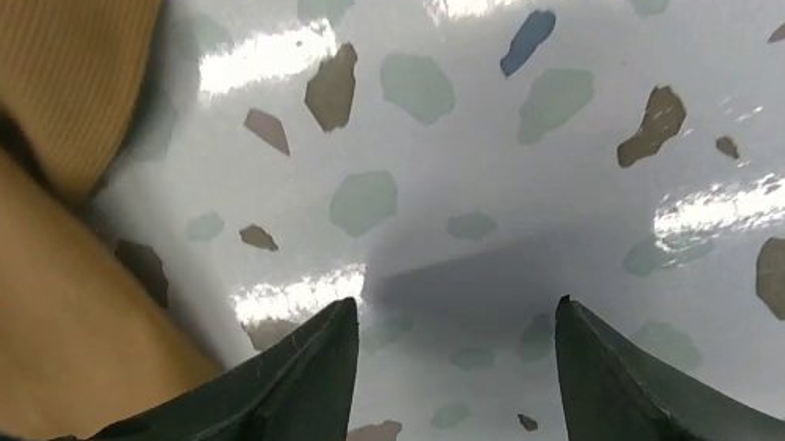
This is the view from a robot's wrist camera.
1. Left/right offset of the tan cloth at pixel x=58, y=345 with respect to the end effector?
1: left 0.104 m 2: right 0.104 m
1
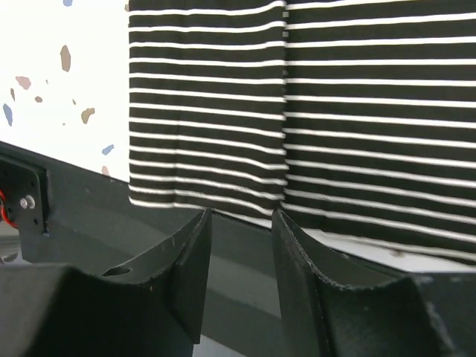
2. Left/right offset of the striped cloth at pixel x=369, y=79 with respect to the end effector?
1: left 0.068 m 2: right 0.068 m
2
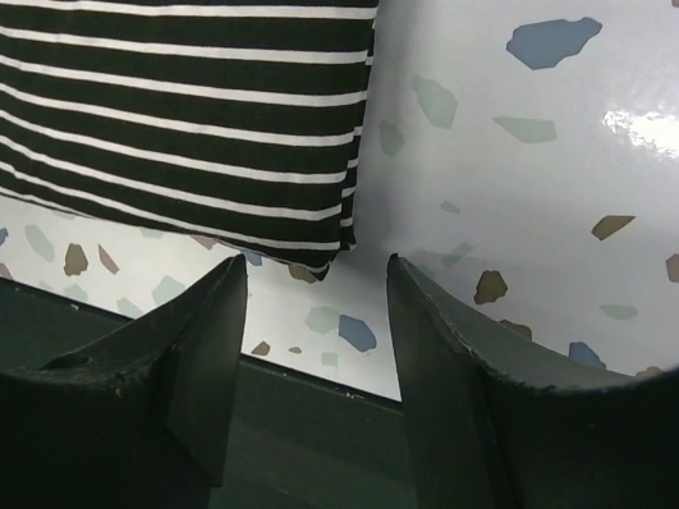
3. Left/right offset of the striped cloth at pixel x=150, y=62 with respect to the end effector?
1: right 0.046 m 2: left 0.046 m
2
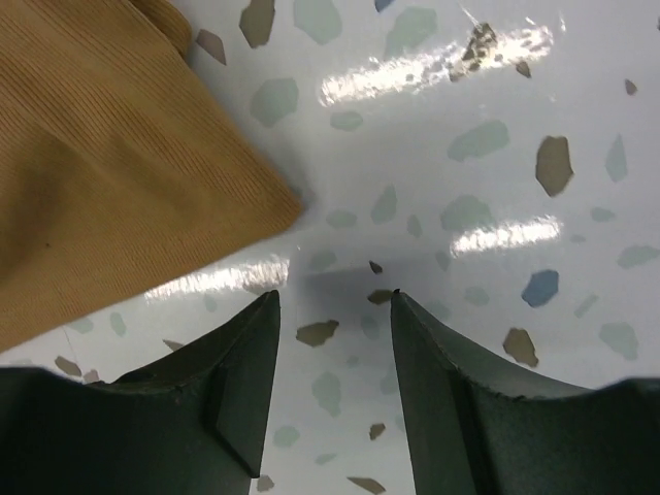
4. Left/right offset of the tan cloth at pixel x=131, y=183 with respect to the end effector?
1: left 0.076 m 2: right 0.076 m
1
